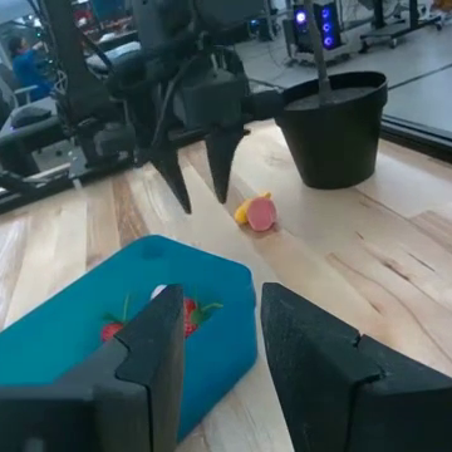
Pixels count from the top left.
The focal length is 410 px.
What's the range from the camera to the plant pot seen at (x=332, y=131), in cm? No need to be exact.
41
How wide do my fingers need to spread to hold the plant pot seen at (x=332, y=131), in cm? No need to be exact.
10
